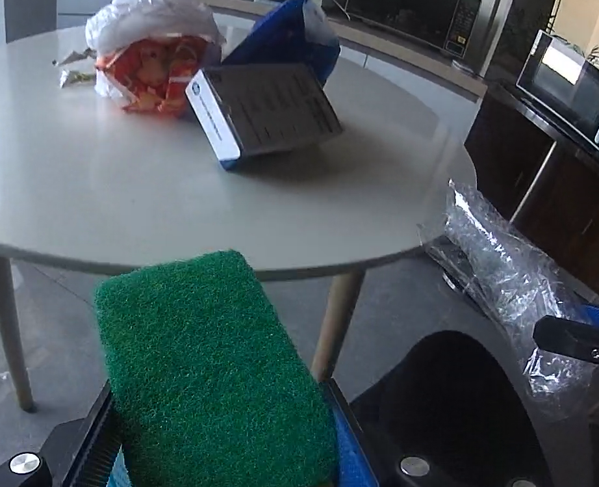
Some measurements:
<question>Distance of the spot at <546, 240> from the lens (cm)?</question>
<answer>approximately 177.8 cm</answer>
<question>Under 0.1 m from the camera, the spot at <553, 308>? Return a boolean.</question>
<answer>false</answer>
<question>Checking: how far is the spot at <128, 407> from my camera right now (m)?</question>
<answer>approximately 0.091 m</answer>
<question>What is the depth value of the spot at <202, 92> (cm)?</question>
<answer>approximately 27.3 cm</answer>
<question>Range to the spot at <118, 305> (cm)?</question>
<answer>approximately 11.2 cm</answer>
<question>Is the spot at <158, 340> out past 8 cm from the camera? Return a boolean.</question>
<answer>true</answer>
